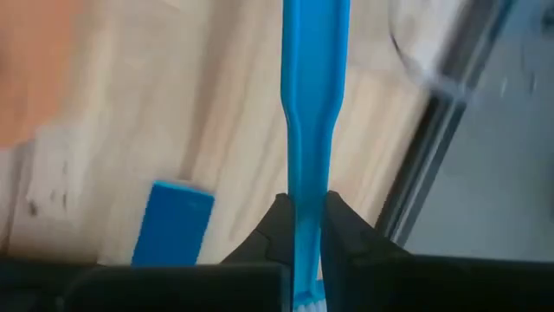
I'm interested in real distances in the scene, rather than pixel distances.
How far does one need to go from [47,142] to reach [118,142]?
55mm

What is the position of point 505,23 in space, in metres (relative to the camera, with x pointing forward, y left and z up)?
(0.349, -0.291, 0.169)

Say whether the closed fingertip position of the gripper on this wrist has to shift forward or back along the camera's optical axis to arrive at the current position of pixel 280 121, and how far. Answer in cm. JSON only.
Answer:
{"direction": "forward", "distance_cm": 18.9}

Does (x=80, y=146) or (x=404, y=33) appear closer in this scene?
(x=80, y=146)

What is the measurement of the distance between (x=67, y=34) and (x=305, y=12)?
0.229m

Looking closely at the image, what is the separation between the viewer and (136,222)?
0.918 ft

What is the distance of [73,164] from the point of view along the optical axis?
0.250 m

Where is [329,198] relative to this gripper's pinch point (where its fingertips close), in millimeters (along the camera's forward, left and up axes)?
(-11, -9, 5)

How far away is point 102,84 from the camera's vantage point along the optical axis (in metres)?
0.241

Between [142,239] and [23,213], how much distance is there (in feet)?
0.335

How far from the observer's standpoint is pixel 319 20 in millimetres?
90

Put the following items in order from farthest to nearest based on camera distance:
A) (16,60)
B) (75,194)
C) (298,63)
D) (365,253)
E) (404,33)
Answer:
(404,33), (75,194), (16,60), (298,63), (365,253)

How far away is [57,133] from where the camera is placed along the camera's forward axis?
24.0 cm

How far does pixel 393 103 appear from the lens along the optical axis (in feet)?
1.099

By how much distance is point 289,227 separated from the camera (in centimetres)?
7.6

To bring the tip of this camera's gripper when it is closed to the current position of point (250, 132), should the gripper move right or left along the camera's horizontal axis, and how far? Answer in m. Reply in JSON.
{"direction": "left", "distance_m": 0.036}

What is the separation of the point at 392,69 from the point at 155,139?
0.270m

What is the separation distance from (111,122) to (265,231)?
0.771 feet

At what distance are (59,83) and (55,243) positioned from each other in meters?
0.148

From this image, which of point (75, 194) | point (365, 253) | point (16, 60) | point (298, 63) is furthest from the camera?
point (75, 194)

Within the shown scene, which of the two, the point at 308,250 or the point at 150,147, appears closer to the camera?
the point at 308,250

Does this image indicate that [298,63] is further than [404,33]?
No

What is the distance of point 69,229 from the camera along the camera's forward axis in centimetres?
26.3

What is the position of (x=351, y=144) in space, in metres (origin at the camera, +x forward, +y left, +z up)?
(0.332, -0.090, 0.017)

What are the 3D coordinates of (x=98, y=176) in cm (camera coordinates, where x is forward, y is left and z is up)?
(25.8, 16.4, -1.7)

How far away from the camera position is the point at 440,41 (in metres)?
0.332

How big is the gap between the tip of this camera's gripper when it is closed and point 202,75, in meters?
0.197
